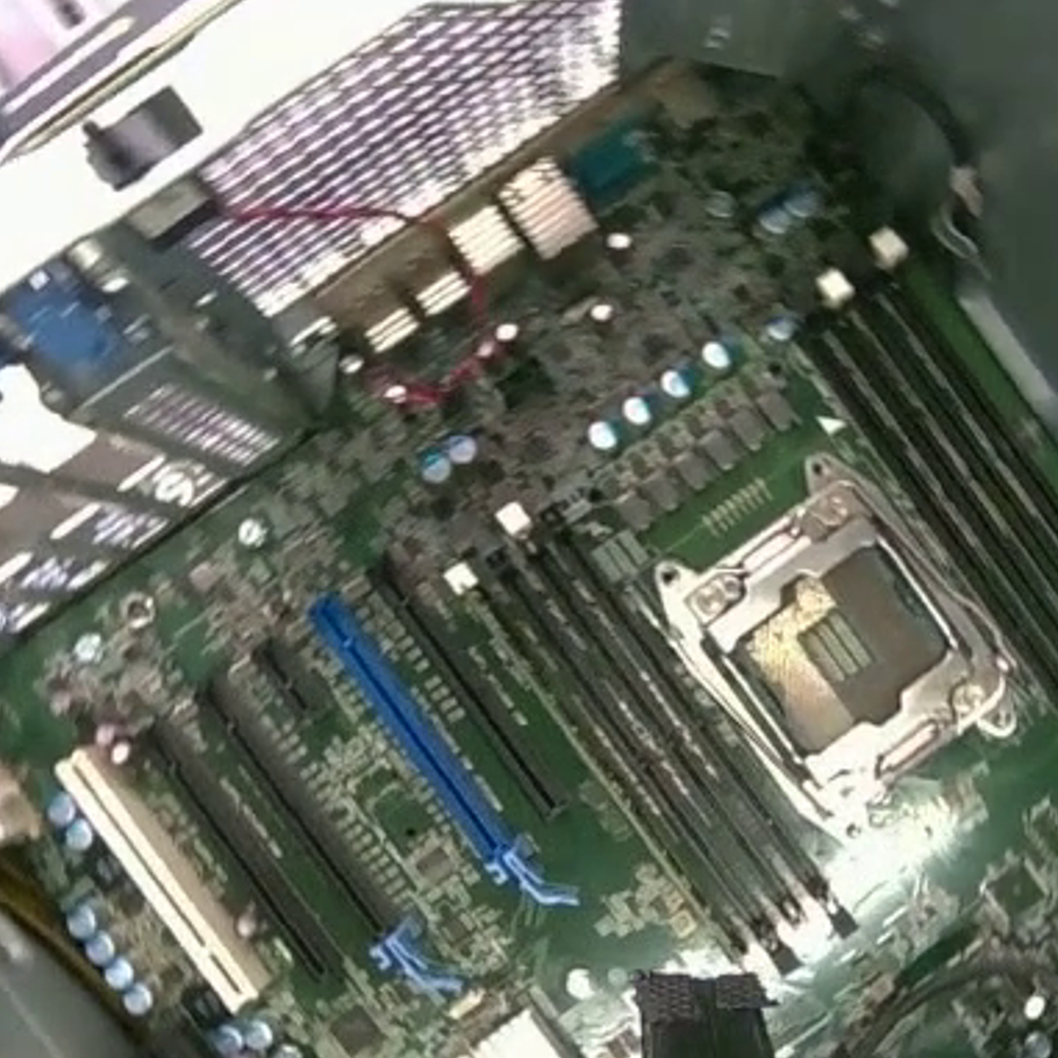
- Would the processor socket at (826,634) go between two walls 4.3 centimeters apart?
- No
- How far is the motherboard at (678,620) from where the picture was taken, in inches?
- It's roughly 13.0 inches from the lens.
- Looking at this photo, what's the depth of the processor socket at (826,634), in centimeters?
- Somewhere near 33.2 centimeters.
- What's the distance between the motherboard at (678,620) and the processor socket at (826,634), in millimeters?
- approx 45 millimeters
